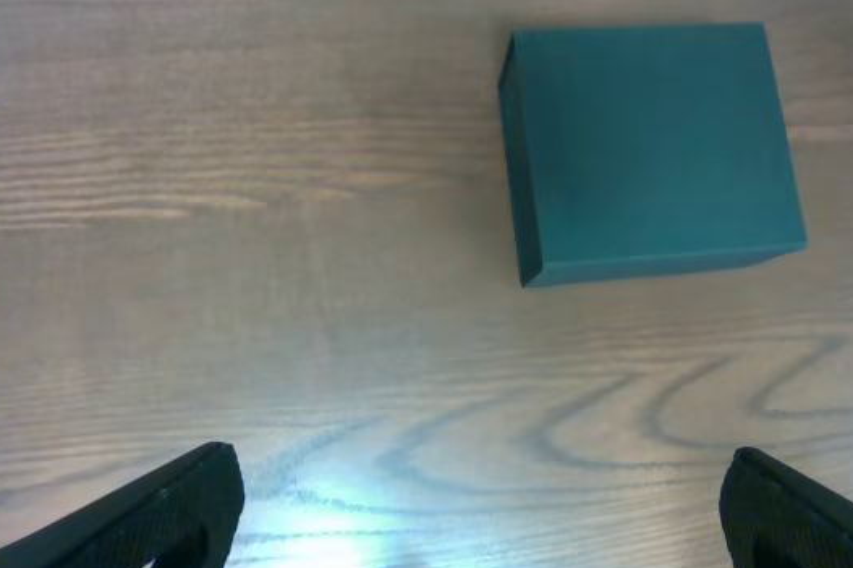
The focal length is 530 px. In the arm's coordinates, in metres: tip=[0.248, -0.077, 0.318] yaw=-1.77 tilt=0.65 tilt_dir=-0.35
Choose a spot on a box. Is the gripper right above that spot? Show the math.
Box: pixel (653, 170)
Spot straight below the gripper: (427, 405)
Gap right in the image ≈ 0.154 m
Gap up in the image ≈ 0.168 m
Image right, in the arm's axes = (cos(yaw), sin(yaw)) = (cos(-1.77), sin(-1.77)) = (-0.198, -0.980)
Image up, in the arm's axes = (-sin(yaw), cos(yaw)) = (0.980, -0.198)
Move = gap right * image right + gap up * image up = 0.154 * (-0.198, -0.980) + 0.168 * (0.980, -0.198) = (0.134, -0.184) m
New position = tip + move = (0.248, -0.077) + (0.134, -0.184) = (0.382, -0.261) m
Distance to move = sqrt(0.134^2 + (-0.184)^2) = 0.228 m
Lined up (within 0.02 m)? 0.228 >= 0.02, so no
